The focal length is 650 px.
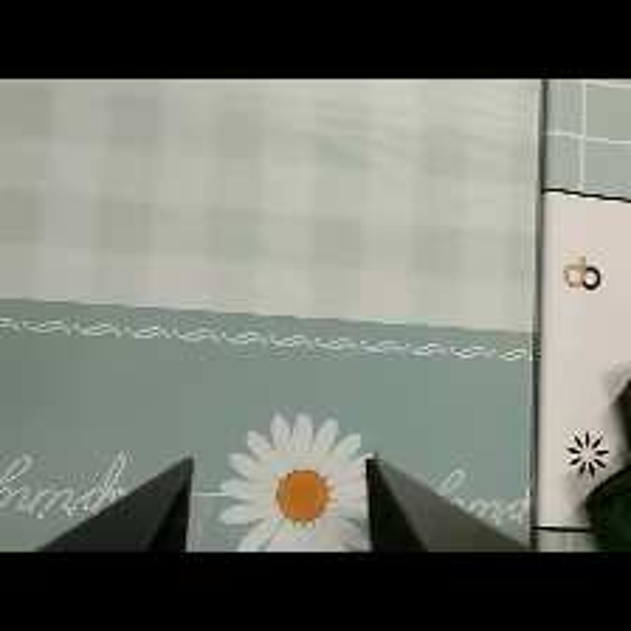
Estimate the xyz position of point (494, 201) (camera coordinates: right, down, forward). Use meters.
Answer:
(0.178, -0.121, 0.521)

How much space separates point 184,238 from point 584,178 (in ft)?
1.089

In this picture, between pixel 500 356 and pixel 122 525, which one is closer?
pixel 122 525

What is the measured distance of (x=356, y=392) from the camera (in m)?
0.487

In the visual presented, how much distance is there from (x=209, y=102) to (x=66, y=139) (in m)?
0.111

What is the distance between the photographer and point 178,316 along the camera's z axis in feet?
1.563

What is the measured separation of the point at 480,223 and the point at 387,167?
0.286 feet

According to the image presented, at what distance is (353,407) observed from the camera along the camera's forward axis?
1.591 feet

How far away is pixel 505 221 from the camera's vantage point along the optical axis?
0.521m

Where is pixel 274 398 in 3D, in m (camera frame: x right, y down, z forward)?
(0.001, 0.034, 0.478)

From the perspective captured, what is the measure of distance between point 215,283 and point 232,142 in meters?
0.110

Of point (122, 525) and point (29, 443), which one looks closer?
point (122, 525)

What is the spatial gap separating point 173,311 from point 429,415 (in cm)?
20.9

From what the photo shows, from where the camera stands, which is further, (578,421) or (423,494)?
(578,421)

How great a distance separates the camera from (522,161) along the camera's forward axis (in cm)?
52.8

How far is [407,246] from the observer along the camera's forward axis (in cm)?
50.6

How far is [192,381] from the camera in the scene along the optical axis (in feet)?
1.549

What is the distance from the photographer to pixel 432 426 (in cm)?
49.2

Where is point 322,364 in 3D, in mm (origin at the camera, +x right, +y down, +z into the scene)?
(37, 10, 486)

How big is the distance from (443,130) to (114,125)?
0.258m

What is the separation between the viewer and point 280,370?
0.481 metres
